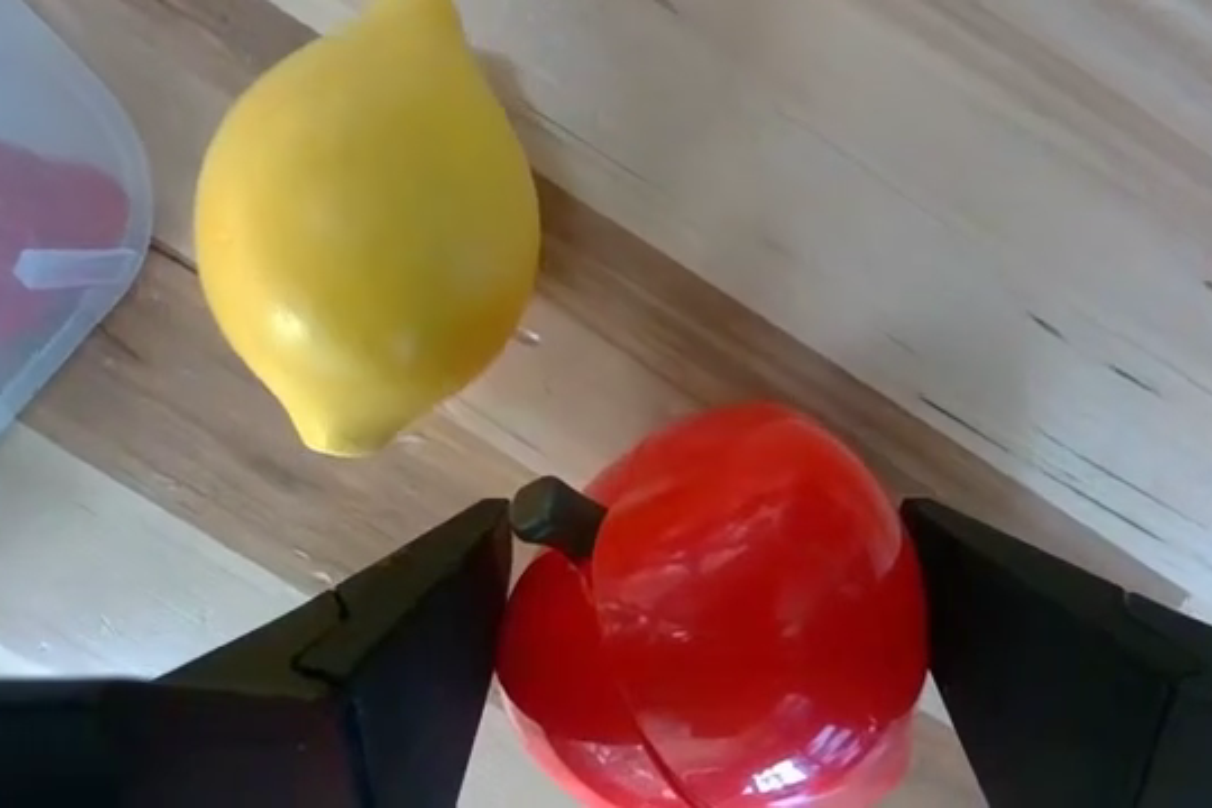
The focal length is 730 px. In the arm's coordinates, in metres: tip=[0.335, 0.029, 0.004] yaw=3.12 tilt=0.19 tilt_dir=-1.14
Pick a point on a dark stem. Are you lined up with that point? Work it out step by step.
Dark stem: at (559, 519)
Spot straight below the gripper: (721, 537)
Offset right in the picture ≈ -0.019 m
Offset up in the picture ≈ 0.011 m
Picture right, in the arm's axes = (cos(yaw), sin(yaw)) = (cos(3.12), sin(3.12)) = (-1.000, 0.022)
Picture up, in the arm's axes = (-sin(yaw), cos(yaw)) = (-0.022, -1.000)
Move = offset right · picture right + offset up · picture up = -0.019 · (-1.000, 0.022) + 0.011 · (-0.022, -1.000) = (0.019, -0.011) m
New position = tip + move = (0.335, 0.029) + (0.019, -0.011) = (0.354, 0.018) m
Length of the move = √(0.019² + (-0.011)²) = 0.022 m
Lined up (within 0.02 m)? 0.022 ≥ 0.02, so no
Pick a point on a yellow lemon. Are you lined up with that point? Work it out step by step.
Yellow lemon: at (369, 225)
Spot straight below the gripper: (721, 537)
Offset right in the picture ≈ -0.041 m
Offset up in the picture ≈ 0.045 m
Picture right, in the arm's axes = (cos(yaw), sin(yaw)) = (cos(3.12), sin(3.12)) = (-1.000, 0.022)
Picture up, in the arm's axes = (-sin(yaw), cos(yaw)) = (-0.022, -1.000)
Move = offset right · picture right + offset up · picture up = -0.041 · (-1.000, 0.022) + 0.045 · (-0.022, -1.000) = (0.040, -0.046) m
New position = tip + move = (0.335, 0.029) + (0.040, -0.046) = (0.375, -0.017) m
Length of the move = √(0.040² + (-0.046)²) = 0.061 m
Lined up (within 0.02 m)? 0.061 ≥ 0.02, so no
